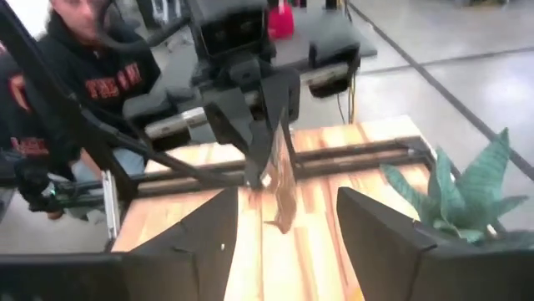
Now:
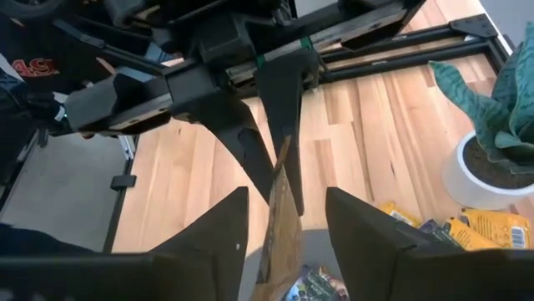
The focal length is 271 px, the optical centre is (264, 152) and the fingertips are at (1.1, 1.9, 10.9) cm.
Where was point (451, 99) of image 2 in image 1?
[399, 192]
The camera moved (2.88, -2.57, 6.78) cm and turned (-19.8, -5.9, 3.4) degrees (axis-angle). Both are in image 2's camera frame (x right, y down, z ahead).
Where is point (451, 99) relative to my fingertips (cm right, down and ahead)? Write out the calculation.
In image 1: (399, 192)
Lens distortion: small, but the parallax is too slight for a reliable depth
Depth by eye ~ 27.2 cm
Right of the camera ~ 19.0 cm
Down from the camera ~ -5.4 cm
From the fingertips = (right, down, depth) - fingertips = (19.0, -5.4, 27.2) - (1.1, 1.9, 10.9) = (17.9, -7.3, 16.3) cm
If I closed now, would that point be between the fingertips? no
